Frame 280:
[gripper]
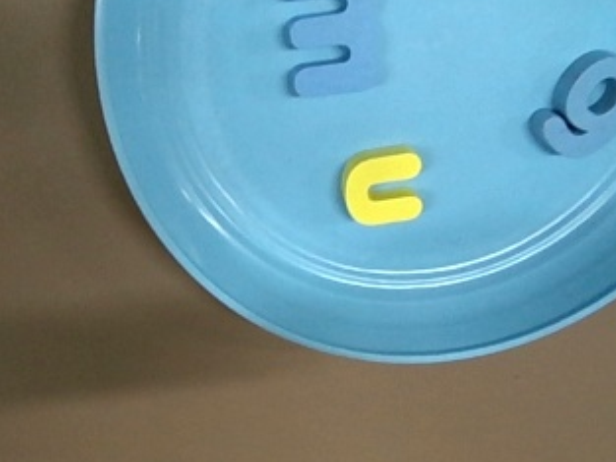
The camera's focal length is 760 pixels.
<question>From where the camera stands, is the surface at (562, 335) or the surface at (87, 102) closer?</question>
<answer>the surface at (87, 102)</answer>
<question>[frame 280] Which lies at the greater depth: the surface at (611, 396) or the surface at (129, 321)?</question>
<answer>the surface at (611, 396)</answer>
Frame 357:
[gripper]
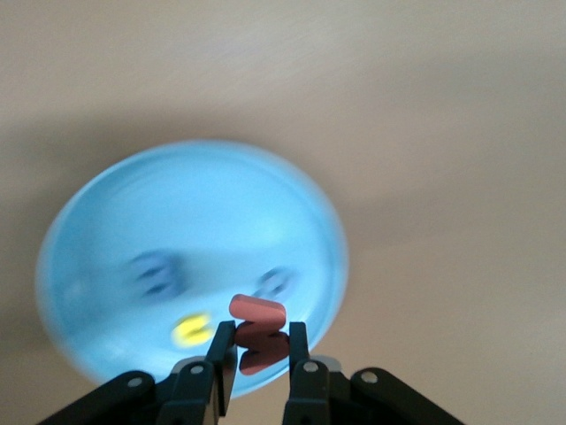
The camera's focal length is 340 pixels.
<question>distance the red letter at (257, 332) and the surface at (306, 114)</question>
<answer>~14.5 cm</answer>
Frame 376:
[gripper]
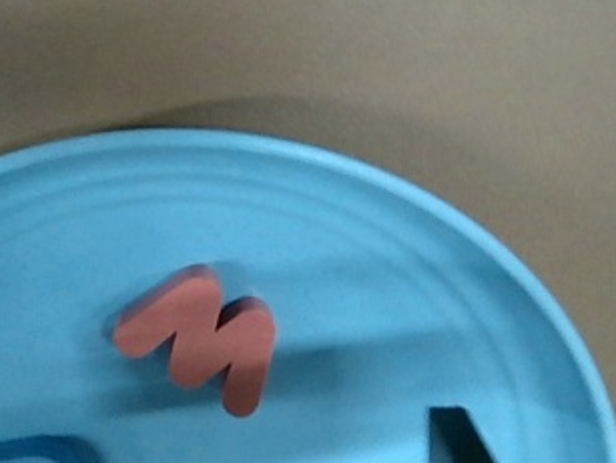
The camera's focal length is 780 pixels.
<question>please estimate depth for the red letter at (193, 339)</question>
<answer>~17.3 cm</answer>
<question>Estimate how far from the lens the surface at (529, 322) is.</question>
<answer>~17.3 cm</answer>
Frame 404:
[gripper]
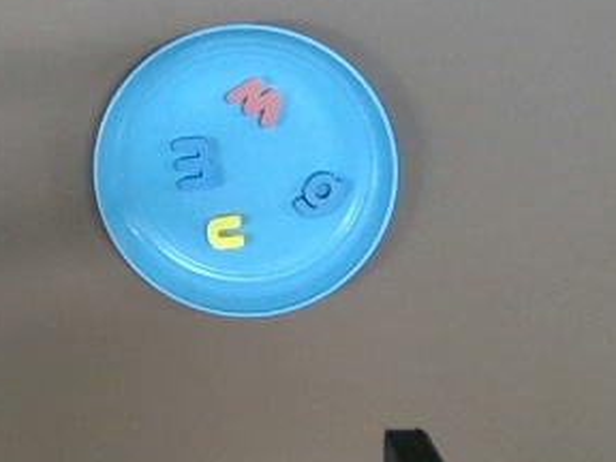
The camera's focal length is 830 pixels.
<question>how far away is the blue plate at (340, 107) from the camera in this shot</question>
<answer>~54.4 cm</answer>
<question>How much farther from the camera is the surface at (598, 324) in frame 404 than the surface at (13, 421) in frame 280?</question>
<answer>34.4 cm</answer>
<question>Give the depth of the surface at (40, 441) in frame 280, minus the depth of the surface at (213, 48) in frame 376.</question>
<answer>11.0 cm</answer>
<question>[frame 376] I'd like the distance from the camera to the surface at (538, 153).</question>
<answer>~17.8 cm</answer>
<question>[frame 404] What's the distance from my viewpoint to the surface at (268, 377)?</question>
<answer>~61.4 cm</answer>
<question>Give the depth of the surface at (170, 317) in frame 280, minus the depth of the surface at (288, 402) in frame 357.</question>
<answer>16.5 cm</answer>
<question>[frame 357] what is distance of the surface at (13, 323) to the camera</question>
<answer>~23.7 cm</answer>
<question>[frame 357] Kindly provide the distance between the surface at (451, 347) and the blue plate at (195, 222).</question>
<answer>~27.2 cm</answer>
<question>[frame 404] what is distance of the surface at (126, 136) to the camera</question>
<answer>~53.8 cm</answer>
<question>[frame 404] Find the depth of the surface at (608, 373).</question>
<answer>~62.3 cm</answer>
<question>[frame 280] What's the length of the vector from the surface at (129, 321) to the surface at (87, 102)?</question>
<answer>~7.6 cm</answer>
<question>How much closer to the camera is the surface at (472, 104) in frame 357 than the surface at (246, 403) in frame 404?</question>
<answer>37.0 cm</answer>
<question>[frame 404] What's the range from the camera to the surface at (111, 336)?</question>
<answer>~59.8 cm</answer>
